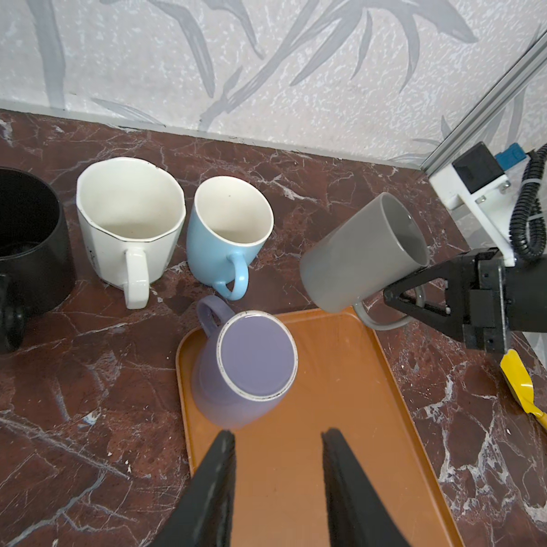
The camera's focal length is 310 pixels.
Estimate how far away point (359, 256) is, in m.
0.288
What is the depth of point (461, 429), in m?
0.429
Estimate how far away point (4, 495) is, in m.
0.225
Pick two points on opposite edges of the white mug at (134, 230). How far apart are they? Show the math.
Physical span ~ 12.2 cm
Edge pixels: (122, 157), (147, 299)
Span in the image = sqrt((147 - 122)**2 + (299 - 157)**2) = 144 px
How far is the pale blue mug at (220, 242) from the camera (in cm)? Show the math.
Physical span ~ 11.7 cm
Edge pixels: (203, 283), (246, 182)
Span in the image = sqrt((246 - 203)**2 + (283 - 182)**2) = 110 px
Depth = focal length * physical span / span in the image = 310 * 11.7 / 110 = 33.0 cm
